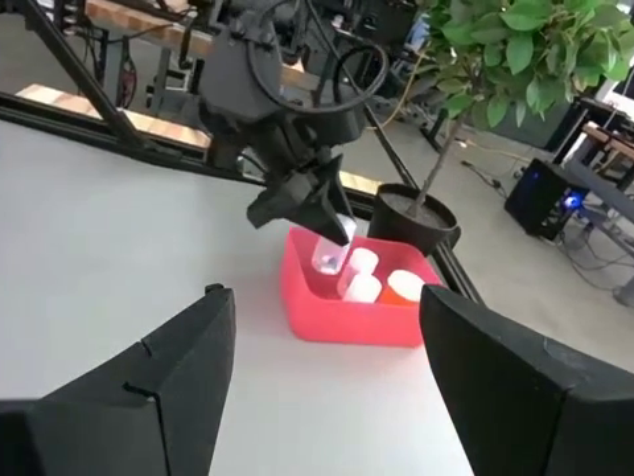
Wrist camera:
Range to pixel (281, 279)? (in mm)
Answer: ~497 mm
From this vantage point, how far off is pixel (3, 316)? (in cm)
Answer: ~35.1 cm
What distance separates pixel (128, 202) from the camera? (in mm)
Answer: ~542 mm
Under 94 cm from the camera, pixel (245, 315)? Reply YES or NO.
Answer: YES
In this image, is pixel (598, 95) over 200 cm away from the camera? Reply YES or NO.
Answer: YES
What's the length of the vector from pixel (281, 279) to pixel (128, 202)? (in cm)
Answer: ~22.8 cm
